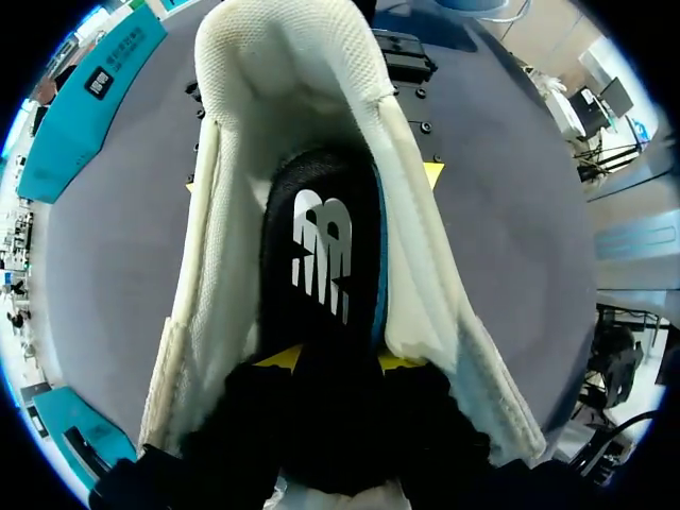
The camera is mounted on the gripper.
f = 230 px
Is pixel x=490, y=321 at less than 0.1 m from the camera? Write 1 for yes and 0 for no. 0
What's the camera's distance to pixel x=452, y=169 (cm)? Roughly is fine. 14 cm.
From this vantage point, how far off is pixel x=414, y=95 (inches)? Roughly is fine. 3 in.
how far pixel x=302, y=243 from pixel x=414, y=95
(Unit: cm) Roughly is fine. 9 cm.
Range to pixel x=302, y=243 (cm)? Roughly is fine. 10 cm.
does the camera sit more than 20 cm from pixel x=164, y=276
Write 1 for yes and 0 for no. 0
